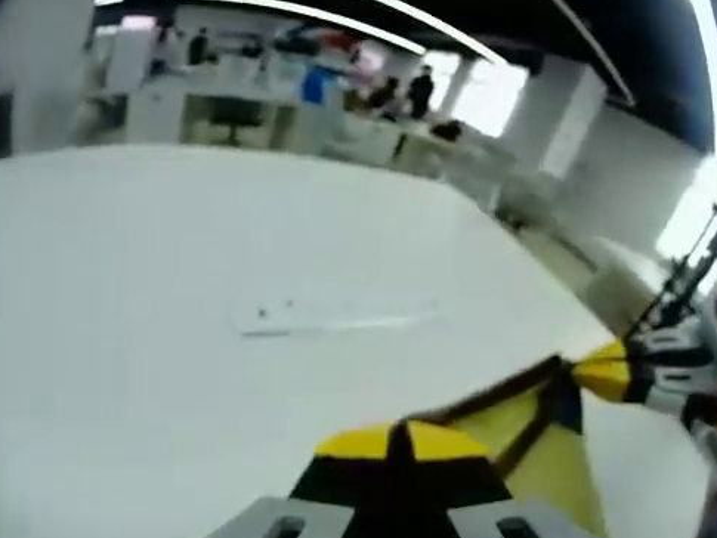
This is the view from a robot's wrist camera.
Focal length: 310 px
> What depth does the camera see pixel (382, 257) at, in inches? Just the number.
19.6
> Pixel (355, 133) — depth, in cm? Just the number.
202.8
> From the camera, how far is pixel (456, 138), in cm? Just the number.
257.0
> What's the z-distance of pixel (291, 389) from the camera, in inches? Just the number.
10.3
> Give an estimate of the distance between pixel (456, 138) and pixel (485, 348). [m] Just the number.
2.628
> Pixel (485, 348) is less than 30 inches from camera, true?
yes
